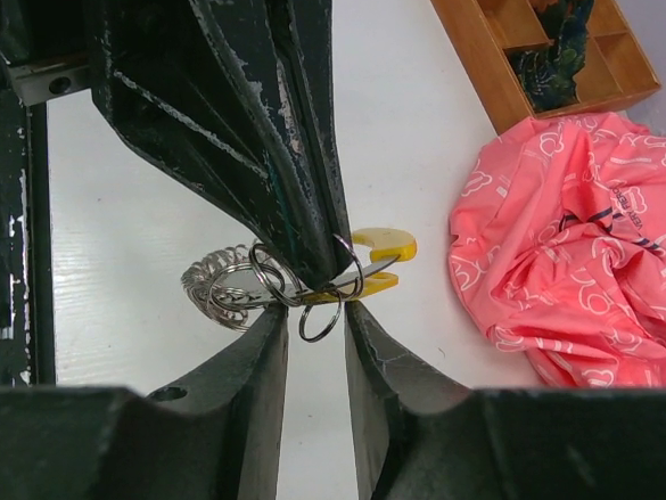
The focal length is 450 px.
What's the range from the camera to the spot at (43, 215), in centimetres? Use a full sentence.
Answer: In camera coordinates, the spot at (43, 215) has a depth of 31.3 cm.
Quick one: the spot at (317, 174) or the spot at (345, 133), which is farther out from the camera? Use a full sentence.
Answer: Checking the spot at (345, 133) against the spot at (317, 174), the farther from the camera turns out to be the spot at (345, 133).
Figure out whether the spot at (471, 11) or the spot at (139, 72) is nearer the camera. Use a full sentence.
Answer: Between the spot at (139, 72) and the spot at (471, 11), the one more in the foreground is the spot at (139, 72).
